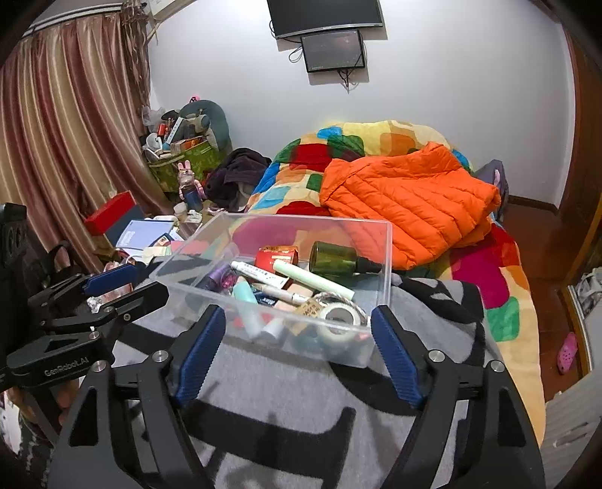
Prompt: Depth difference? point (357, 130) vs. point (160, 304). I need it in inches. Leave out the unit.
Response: 25.3

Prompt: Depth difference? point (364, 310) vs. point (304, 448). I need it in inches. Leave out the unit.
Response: 4.5

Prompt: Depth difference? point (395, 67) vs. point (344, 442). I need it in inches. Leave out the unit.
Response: 36.6

